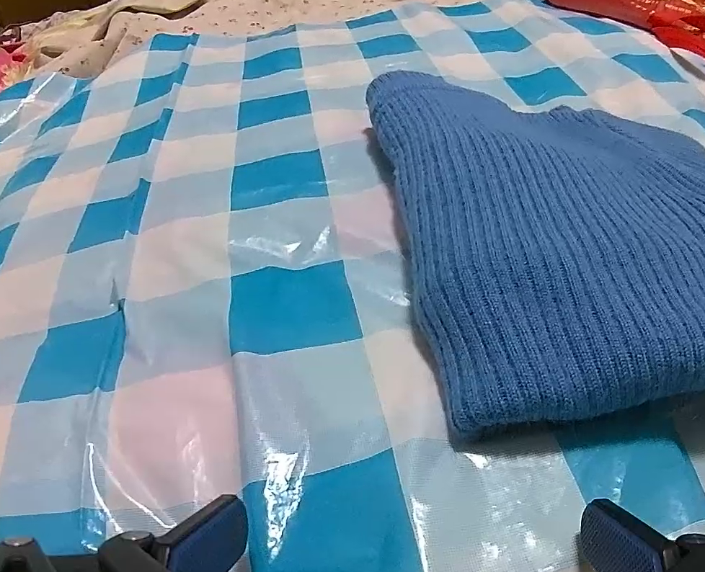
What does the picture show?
A blue ribbed knit item lies on a shiny checked plastic sheet, with two gripper tips at the bottom edge and patterned fabric in the background.
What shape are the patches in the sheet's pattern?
The patches are roughly square or rectangular.
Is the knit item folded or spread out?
The knit item looks folded.
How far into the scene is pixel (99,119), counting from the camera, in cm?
43.8 centimetres
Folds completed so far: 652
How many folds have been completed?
652 folds
